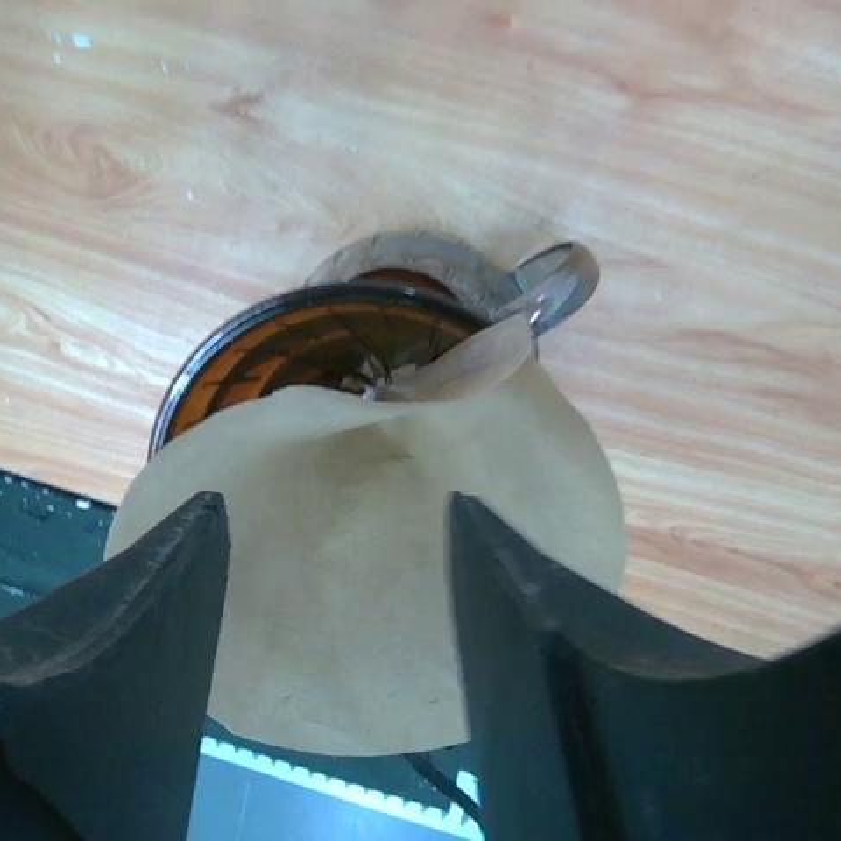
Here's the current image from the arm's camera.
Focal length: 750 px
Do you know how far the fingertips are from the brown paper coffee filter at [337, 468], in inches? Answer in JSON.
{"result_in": 0.5}
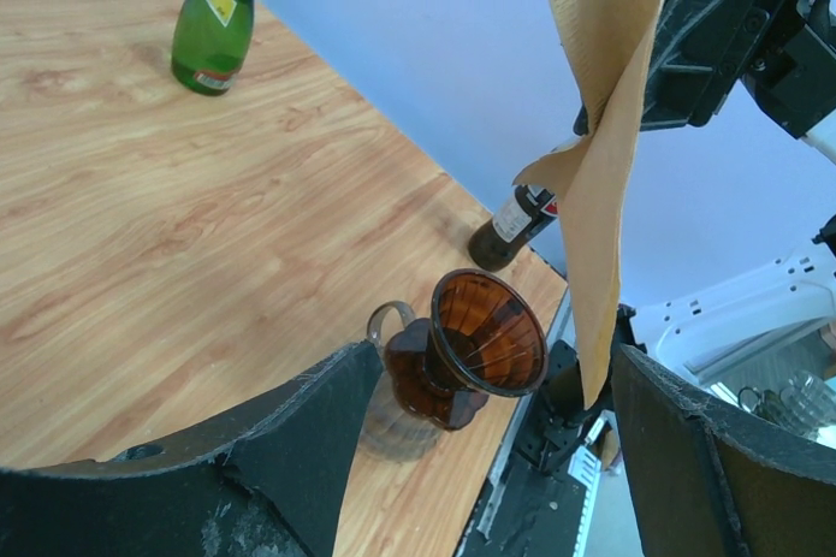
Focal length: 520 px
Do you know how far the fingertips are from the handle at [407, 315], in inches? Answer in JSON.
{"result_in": 12.6}
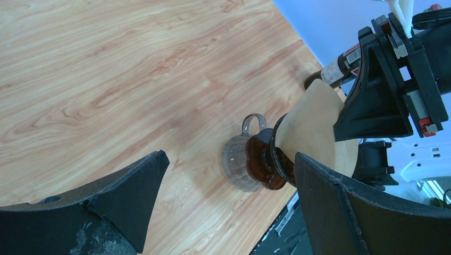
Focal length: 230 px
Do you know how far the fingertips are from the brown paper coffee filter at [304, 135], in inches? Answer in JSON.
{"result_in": 5.5}
